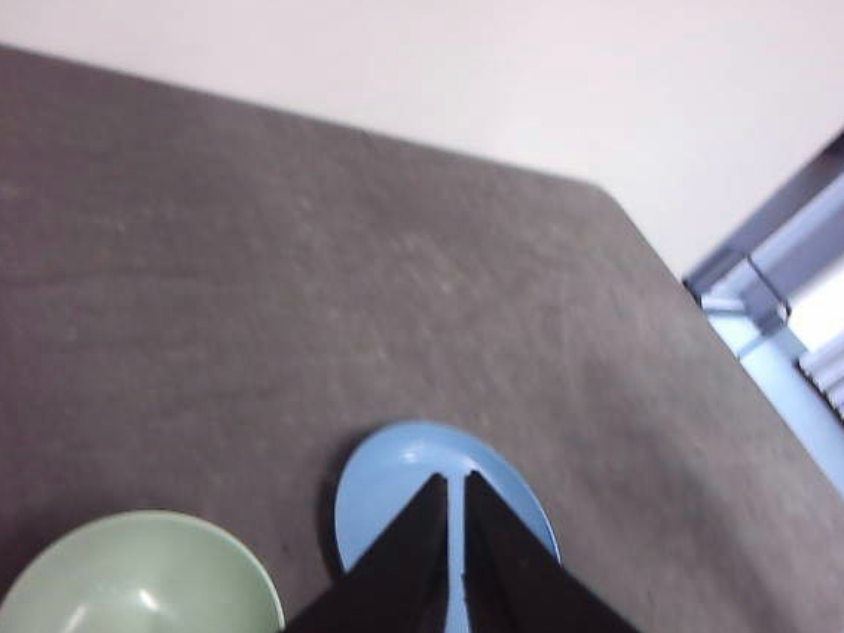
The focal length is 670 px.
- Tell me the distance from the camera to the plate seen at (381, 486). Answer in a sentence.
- Seen from the camera, the plate seen at (381, 486) lies at a depth of 20.8 in.
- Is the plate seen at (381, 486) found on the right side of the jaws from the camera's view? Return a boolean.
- false
